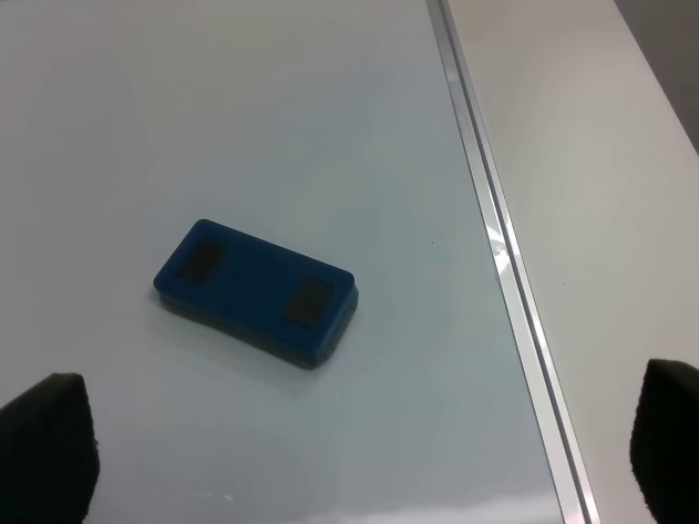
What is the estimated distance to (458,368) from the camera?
0.387 metres

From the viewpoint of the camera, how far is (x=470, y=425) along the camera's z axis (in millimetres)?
366

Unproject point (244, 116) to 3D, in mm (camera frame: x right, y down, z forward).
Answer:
(-79, -109, 506)

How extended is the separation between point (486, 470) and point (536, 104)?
29.3cm

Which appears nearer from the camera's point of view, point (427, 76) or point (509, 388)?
point (509, 388)

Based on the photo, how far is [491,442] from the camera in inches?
14.17

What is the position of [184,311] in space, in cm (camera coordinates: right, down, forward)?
(-10.0, 3.0, 41.2)

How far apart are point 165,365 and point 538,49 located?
38.8cm

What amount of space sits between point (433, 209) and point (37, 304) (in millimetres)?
258

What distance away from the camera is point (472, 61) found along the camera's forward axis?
54.4 cm

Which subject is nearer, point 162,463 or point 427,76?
point 162,463

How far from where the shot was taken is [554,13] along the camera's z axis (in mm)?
587

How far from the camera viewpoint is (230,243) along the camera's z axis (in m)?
0.407

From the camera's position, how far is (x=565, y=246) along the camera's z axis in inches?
17.30

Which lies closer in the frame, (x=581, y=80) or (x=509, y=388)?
(x=509, y=388)

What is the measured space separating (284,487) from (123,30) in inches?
15.82

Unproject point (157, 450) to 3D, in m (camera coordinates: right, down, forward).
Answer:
(-0.102, 0.100, 0.363)

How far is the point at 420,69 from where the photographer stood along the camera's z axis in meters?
0.529

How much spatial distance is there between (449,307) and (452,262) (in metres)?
0.034

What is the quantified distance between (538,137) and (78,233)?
1.084 feet

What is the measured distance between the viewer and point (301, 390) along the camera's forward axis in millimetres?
381
